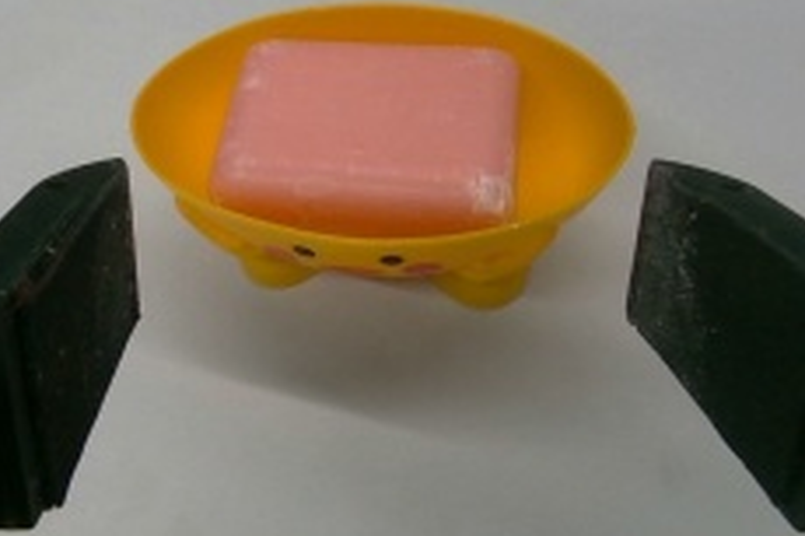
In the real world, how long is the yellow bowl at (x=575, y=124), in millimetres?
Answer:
Around 123 millimetres, longest side.
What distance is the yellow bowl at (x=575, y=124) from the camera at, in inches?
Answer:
I'd estimate 8 inches.
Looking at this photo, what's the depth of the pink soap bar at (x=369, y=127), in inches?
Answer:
7 inches, roughly.
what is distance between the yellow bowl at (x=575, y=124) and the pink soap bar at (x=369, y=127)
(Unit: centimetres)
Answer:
It's about 5 centimetres.
